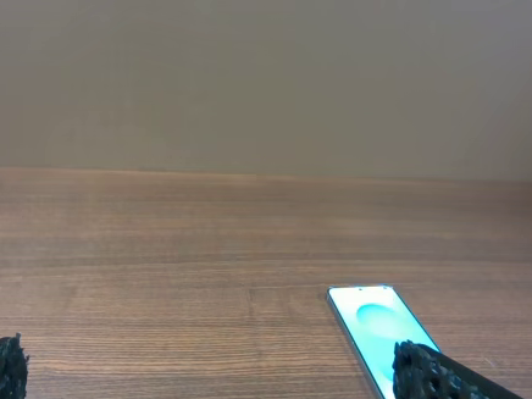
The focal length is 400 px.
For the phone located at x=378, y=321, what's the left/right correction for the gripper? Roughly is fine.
right 14 cm
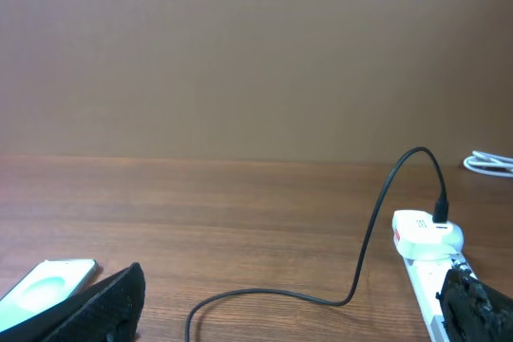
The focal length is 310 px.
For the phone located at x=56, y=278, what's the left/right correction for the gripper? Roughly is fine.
left 26 cm
